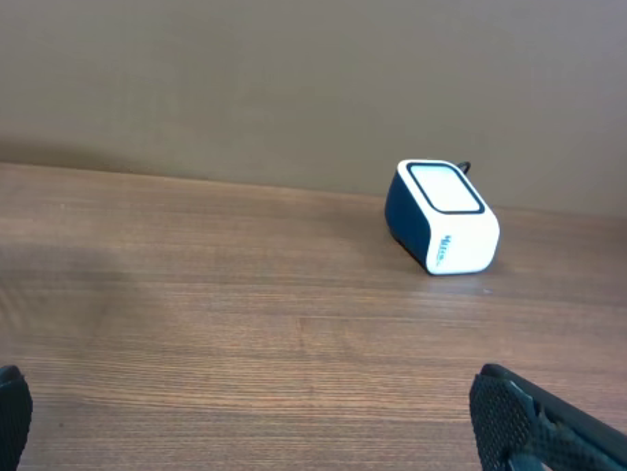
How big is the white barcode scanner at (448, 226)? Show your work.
Physical size ~ 14.2 cm
Endpoints: (397, 171), (485, 266)
Size in the image = sqrt((485 - 397)**2 + (266 - 171)**2) = 129 px
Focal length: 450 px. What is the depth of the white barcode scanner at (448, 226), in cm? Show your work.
Depth = focal length * physical size / size in the image = 450 * 14.2 / 129 = 49.5 cm
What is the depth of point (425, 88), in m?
0.575
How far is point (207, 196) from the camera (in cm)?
58.0
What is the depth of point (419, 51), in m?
0.552
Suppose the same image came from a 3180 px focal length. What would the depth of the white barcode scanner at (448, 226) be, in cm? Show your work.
Depth = focal length * physical size / size in the image = 3180 * 14.2 / 129 = 350.0 cm
